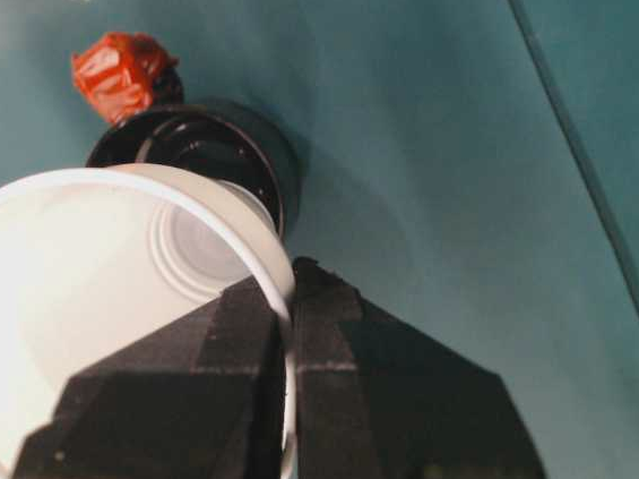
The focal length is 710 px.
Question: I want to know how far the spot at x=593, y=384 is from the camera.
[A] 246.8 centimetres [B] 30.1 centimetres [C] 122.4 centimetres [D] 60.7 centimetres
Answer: B

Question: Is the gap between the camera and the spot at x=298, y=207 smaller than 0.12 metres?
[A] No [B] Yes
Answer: A

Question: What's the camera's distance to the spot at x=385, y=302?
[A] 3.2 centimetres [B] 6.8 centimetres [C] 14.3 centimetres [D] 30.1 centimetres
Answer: D

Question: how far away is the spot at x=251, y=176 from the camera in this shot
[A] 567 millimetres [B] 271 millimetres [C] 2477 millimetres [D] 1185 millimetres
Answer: B

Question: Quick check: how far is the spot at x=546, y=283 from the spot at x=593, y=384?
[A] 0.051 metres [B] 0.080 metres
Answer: A

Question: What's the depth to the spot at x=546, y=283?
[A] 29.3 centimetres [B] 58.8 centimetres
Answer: A

